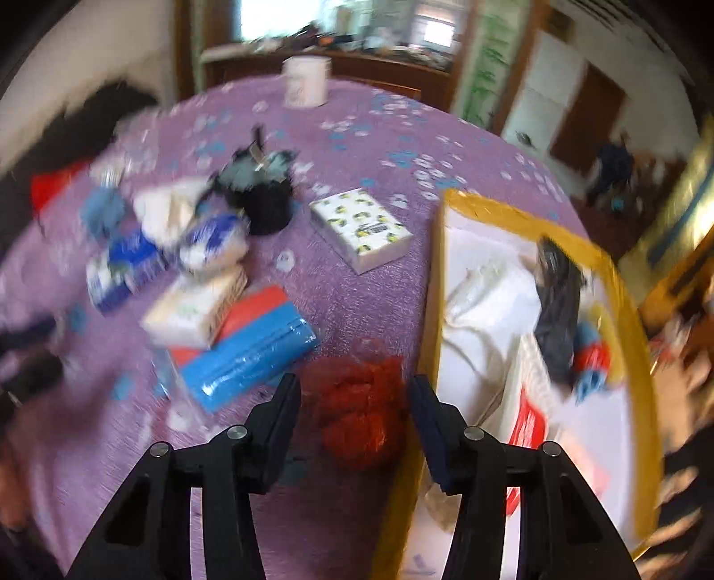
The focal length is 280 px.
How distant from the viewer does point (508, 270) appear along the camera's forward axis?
0.177 meters

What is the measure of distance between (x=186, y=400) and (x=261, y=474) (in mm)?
103

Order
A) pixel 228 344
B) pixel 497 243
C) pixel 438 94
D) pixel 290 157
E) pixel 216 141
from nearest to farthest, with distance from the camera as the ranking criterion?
1. pixel 228 344
2. pixel 290 157
3. pixel 497 243
4. pixel 216 141
5. pixel 438 94

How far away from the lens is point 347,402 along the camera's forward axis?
0.123 meters

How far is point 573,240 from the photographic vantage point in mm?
218

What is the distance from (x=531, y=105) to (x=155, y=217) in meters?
4.812

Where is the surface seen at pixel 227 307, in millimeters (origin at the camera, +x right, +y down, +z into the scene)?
(-73, -1, 150)

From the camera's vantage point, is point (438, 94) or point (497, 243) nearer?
point (497, 243)

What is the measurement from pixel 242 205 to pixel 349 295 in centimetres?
10.9

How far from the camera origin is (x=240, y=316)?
0.153 metres

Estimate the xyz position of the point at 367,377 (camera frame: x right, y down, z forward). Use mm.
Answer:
(7, 34, 131)

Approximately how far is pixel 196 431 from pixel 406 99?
699 millimetres

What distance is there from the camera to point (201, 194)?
0.748ft

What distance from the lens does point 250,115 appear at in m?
0.399

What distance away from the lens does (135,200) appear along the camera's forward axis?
0.188 meters

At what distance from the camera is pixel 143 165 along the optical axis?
0.285 metres

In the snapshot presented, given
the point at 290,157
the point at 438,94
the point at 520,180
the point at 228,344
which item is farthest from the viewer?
the point at 438,94

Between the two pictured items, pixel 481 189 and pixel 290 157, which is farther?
pixel 481 189

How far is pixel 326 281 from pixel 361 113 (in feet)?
1.419

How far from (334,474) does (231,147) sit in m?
0.399

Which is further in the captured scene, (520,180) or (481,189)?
(520,180)

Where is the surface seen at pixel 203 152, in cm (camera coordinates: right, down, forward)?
(-19.5, -20.5, 27.9)

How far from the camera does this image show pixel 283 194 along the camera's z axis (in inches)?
7.77
